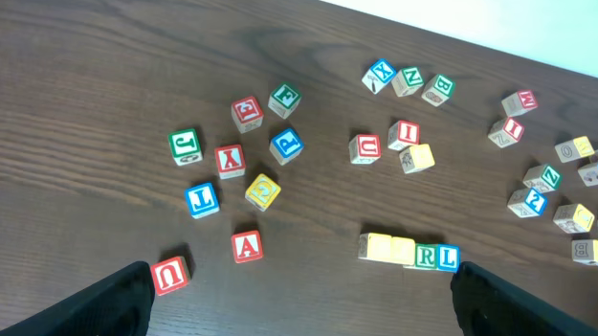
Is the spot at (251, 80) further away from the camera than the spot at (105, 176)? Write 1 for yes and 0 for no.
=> 1
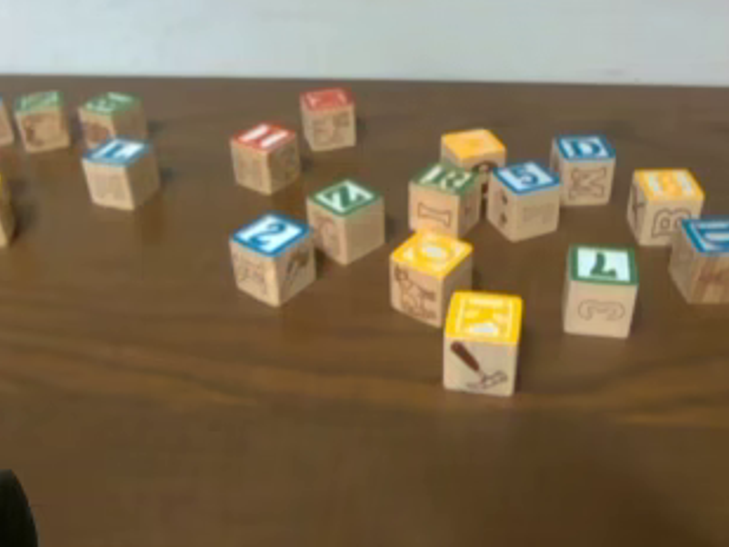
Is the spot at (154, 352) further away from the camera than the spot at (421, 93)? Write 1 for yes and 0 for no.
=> 0
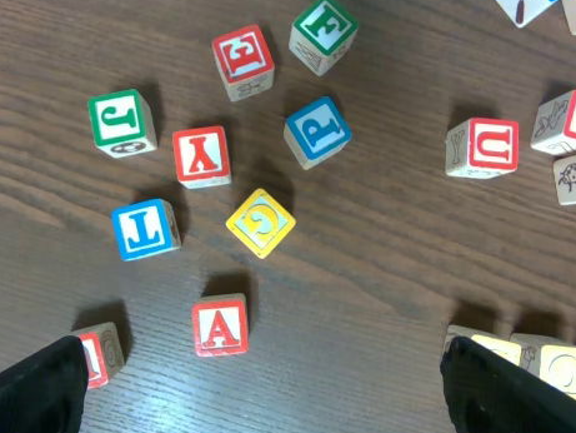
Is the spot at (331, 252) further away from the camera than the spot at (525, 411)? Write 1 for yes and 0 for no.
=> 1
